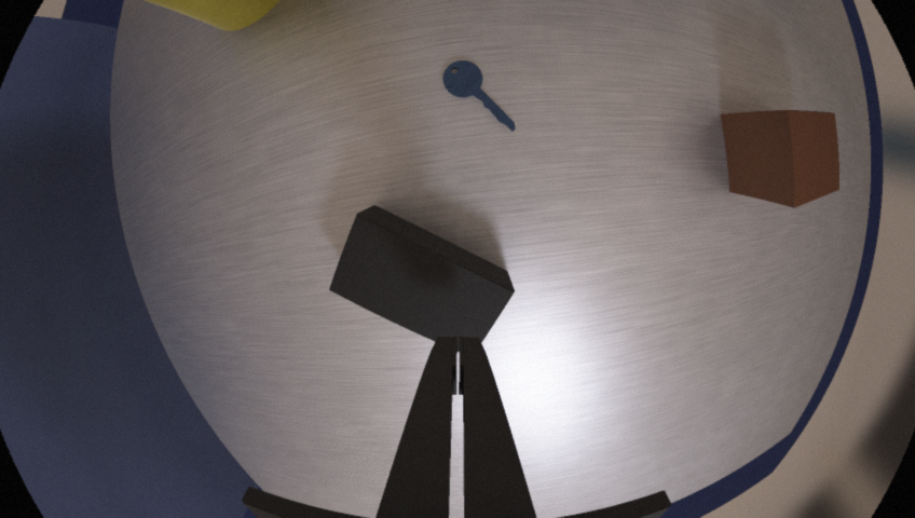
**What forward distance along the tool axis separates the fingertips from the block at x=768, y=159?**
~1.3 centimeters.

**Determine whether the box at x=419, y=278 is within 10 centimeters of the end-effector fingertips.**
Yes.

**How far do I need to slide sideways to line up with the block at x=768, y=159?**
Right 20.1 centimeters.

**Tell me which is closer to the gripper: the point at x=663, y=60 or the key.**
The key.

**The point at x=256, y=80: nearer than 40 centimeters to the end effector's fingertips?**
Yes.

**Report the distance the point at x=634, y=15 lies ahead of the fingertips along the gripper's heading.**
~6.0 centimeters.

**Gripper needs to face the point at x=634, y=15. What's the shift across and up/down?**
Right 11.8 centimeters, up 19.7 centimeters.

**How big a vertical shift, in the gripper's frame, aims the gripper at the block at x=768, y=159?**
Up 11.0 centimeters.

